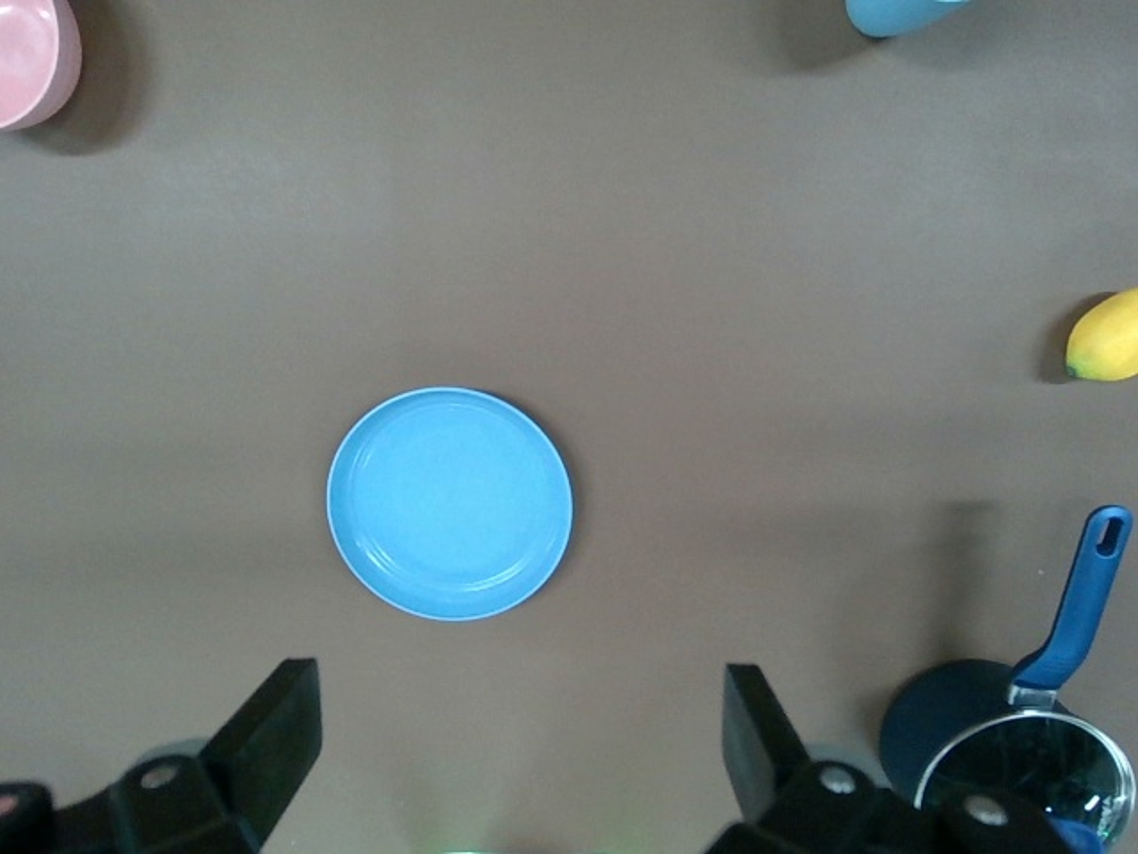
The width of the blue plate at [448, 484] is 20 centimeters.
